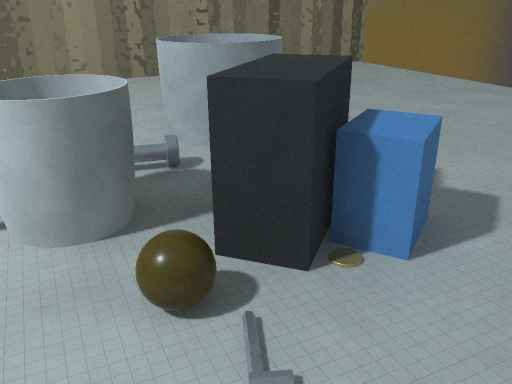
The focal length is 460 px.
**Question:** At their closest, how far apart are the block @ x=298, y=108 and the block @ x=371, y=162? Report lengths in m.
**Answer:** 0.005

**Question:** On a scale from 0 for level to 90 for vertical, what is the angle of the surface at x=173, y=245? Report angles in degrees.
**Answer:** 23

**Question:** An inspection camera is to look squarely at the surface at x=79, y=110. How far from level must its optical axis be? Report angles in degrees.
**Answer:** 0

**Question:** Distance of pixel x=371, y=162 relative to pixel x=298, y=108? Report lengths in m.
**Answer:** 0.061

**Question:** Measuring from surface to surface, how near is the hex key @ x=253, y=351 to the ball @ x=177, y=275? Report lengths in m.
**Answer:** 0.020

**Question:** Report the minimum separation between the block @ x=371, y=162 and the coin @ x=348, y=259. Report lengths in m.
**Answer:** 0.005

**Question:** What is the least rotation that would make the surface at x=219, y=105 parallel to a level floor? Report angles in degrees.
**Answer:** 90

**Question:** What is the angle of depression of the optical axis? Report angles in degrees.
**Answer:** 23

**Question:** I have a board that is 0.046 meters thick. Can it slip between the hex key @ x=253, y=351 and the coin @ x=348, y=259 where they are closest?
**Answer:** Yep

